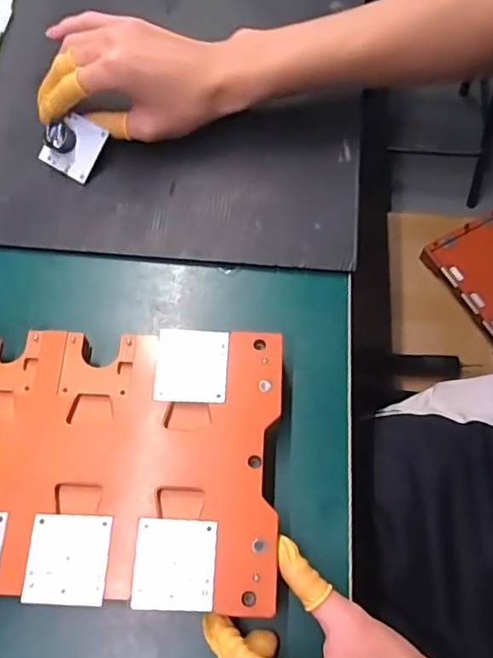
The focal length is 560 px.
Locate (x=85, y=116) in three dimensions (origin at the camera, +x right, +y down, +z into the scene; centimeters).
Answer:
(-12.4, -16.2, 44.8)

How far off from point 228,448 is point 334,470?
0.270 feet

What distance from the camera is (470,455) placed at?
50.7cm

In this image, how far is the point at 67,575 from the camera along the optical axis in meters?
0.299

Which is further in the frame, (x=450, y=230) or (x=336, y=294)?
(x=450, y=230)

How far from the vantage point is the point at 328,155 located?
463mm

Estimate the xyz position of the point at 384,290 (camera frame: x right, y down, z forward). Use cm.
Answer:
(24.0, -6.3, 97.7)

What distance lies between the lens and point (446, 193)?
1281mm

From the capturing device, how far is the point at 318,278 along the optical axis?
16.42 inches

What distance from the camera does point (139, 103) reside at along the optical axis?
0.425 meters

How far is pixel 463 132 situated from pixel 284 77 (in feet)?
2.721

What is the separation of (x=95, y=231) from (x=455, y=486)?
386mm

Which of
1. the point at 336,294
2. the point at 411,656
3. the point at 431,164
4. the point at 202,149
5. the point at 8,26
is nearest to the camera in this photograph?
the point at 411,656

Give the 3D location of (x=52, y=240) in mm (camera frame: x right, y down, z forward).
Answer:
(-146, -65, 430)

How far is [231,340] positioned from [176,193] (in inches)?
5.76

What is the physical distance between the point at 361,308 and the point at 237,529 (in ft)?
2.268

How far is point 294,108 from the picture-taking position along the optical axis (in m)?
0.482

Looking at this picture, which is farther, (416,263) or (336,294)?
(416,263)

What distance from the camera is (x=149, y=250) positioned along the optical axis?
1.396 ft

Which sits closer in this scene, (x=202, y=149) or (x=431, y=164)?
(x=202, y=149)

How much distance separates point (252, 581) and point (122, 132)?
34.0 centimetres

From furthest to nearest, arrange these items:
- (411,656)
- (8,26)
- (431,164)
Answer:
1. (431,164)
2. (8,26)
3. (411,656)

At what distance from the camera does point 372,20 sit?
1.377ft
